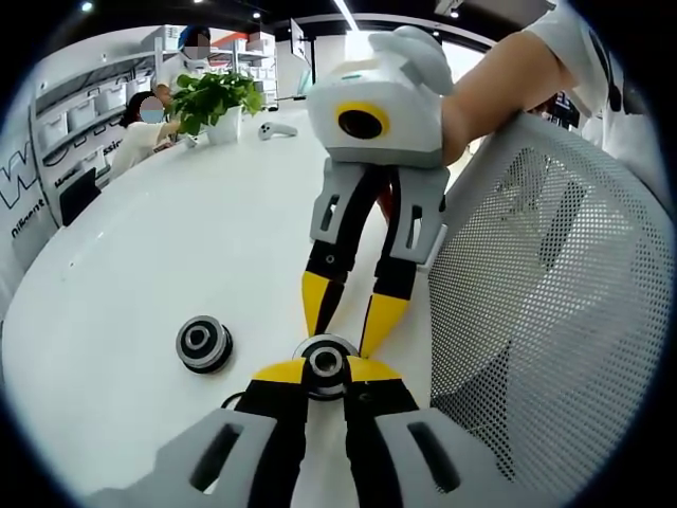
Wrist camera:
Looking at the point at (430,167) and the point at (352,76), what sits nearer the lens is the point at (352,76).
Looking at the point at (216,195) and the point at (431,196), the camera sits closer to the point at (431,196).
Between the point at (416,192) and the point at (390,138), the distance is 1.5 in.
